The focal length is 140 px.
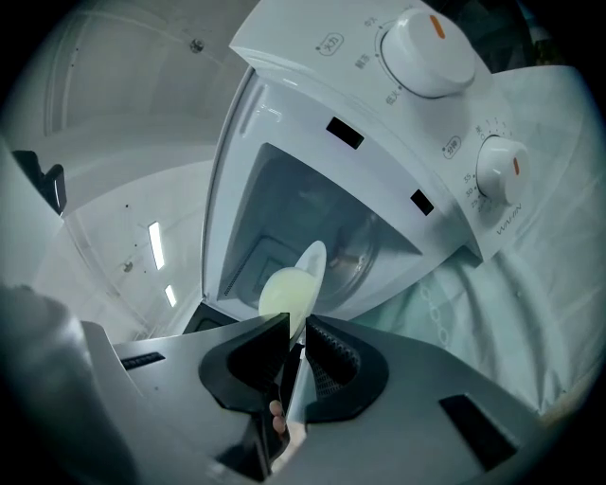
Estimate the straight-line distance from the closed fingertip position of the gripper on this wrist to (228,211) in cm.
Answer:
10.4

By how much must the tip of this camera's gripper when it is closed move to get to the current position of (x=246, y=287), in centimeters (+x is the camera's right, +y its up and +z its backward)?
(-12.0, -5.1, -21.6)

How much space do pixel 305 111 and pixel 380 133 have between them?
0.159ft

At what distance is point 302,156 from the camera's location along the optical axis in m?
0.093

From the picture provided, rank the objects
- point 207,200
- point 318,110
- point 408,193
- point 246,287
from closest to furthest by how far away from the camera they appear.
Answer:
1. point 318,110
2. point 408,193
3. point 207,200
4. point 246,287

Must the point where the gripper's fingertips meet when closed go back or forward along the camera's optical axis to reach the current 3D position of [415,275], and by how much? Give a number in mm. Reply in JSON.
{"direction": "forward", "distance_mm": 31}

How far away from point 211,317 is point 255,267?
6.68 inches

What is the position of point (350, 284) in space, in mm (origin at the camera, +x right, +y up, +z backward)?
(73, -59, -196)

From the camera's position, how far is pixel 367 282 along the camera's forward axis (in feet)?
0.572

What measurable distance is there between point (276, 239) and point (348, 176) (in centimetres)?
38.8

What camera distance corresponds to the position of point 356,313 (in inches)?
7.82

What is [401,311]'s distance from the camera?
0.495ft

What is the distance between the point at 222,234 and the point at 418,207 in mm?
185

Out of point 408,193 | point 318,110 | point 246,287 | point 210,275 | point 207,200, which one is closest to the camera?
point 318,110

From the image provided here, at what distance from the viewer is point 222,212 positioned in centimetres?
12.6

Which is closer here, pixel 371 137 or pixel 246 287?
pixel 371 137

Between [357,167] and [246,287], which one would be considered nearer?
[357,167]

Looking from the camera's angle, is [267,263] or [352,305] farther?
[267,263]

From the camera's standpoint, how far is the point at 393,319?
154 mm

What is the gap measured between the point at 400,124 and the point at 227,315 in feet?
1.152

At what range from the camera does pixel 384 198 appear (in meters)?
0.101

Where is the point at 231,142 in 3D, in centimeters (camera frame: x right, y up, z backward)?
(-5.1, 7.5, -8.8)

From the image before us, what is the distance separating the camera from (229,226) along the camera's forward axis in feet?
0.446

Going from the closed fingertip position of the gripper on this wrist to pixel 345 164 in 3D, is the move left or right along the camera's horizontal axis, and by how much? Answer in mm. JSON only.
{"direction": "right", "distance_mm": 39}

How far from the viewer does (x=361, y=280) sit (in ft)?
0.601

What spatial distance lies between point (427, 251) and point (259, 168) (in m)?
0.178

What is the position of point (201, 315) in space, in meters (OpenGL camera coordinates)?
(-0.188, -0.137, -0.225)
